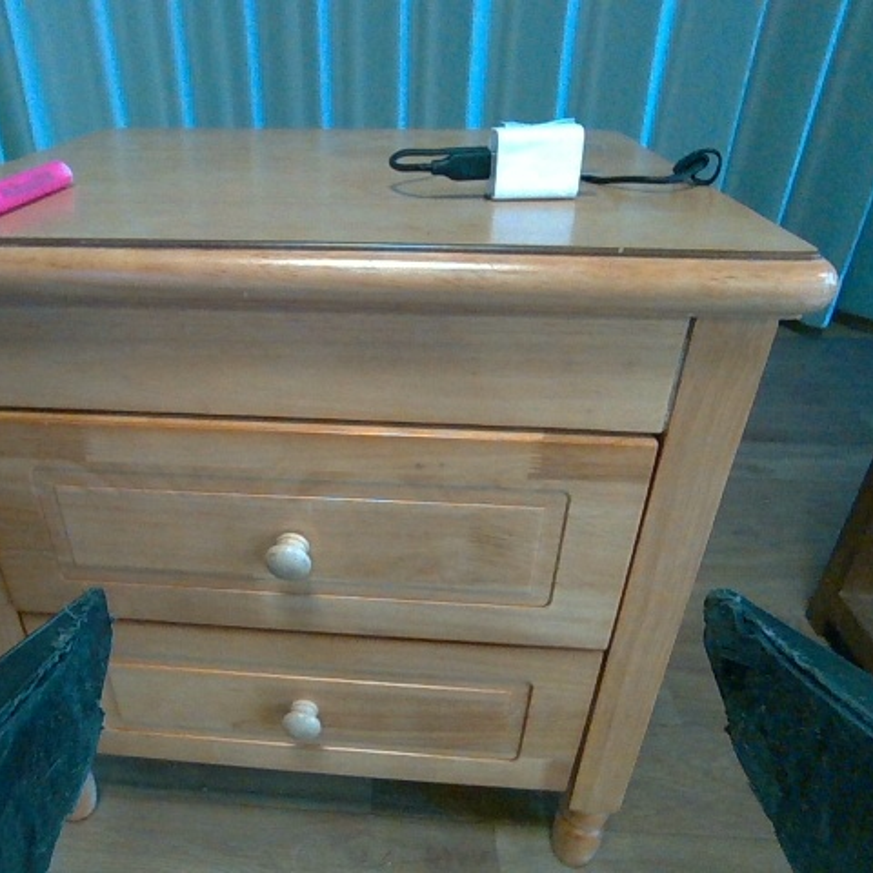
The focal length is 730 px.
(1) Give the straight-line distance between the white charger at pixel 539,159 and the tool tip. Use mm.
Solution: Looks like 339mm.
